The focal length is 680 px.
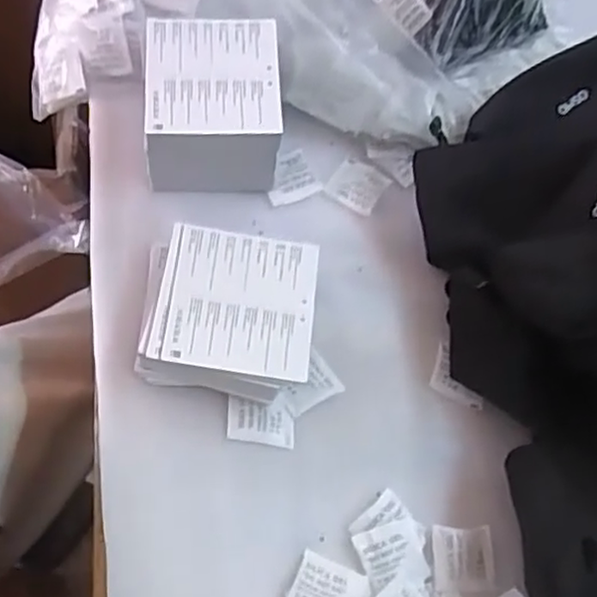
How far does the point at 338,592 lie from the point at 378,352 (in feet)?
0.54

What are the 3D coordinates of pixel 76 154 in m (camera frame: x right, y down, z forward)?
(-0.232, -0.146, 0.714)

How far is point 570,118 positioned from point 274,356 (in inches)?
11.19

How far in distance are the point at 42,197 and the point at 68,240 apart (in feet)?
0.16

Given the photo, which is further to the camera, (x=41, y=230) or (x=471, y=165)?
(x=41, y=230)

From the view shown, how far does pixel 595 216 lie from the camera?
0.47m

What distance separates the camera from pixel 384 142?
21.79 inches

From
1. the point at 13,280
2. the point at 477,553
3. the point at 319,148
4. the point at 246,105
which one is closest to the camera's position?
the point at 477,553

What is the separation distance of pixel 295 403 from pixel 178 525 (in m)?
0.11

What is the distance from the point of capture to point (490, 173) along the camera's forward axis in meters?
0.51

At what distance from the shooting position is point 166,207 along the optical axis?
50.7 centimetres

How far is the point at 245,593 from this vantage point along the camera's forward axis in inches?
14.85

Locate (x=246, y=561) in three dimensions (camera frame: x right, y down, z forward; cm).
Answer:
(-3.0, 15.6, 38.6)

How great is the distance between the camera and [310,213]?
1.727 ft

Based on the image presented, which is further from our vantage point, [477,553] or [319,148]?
[319,148]

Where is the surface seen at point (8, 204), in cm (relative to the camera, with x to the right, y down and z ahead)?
(-29.5, -9.4, 67.8)

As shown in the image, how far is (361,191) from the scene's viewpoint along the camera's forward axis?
0.54 metres

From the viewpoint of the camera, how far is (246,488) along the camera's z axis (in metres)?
0.41

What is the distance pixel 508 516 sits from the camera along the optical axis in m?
0.44

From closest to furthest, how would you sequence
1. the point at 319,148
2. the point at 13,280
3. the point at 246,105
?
the point at 246,105 < the point at 319,148 < the point at 13,280

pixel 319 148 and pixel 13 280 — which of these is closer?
pixel 319 148

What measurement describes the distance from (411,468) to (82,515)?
0.83 meters

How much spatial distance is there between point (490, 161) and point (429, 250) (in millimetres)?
67
